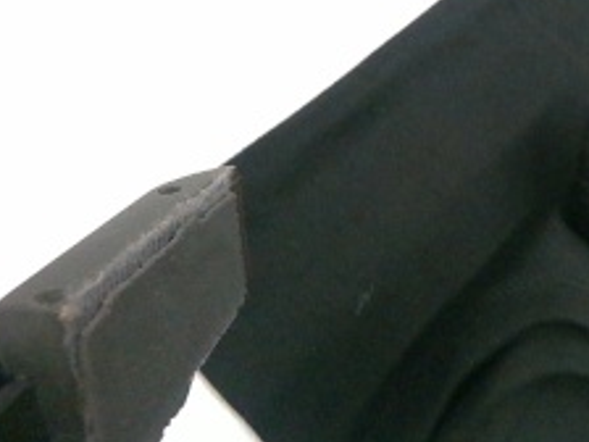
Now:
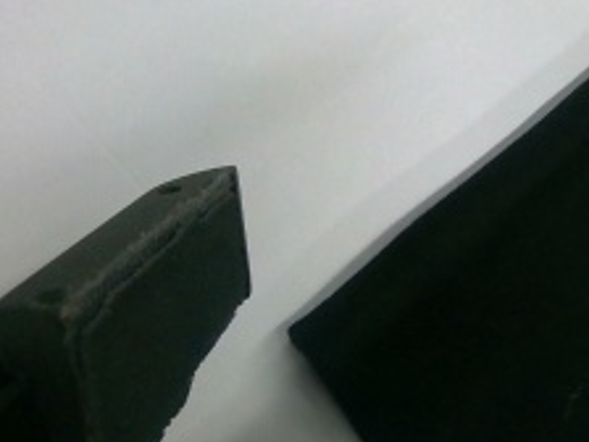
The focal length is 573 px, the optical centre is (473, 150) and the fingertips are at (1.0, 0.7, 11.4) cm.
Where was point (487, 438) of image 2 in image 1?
[286, 333]
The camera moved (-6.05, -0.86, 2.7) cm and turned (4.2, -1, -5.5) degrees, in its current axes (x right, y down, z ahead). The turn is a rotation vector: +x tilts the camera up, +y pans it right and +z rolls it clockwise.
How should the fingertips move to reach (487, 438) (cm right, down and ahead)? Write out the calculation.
In image 1: (286, 333)
Lens distortion: small
Corrected for the turn = (286, 333) rotated by (-4.2, 1, 5.5) degrees = (273, 360)
Shift in x = 273 - 487 = -214 px
Pixels from centre = 273 - 473 = -200 px
Depth = (focal length · move right - pixels from centre · move ahead) / shift = (573 · (-6.05) - (-200) · 2.7) / (-214) = (-3466.65 - (-540)) / (-214) = -2926.65 / (-214) = 13.7 cm
Right of the camera = (x - centre x) · depth / focal length = (487 - 473) · 13.7 / 573 = 0.3 cm
Down from the camera = (y - centre y) · depth / focal length = (438 - 150) · 13.7 / 573 = 6.9 cm
Offset = (right, down, depth) - fingertips = (0.3, 6.9, 13.7) - (1.0, 0.7, 11.4) = (-0.7, 6.2, 2.3) cm
Would closing now pinch that exact spot? no
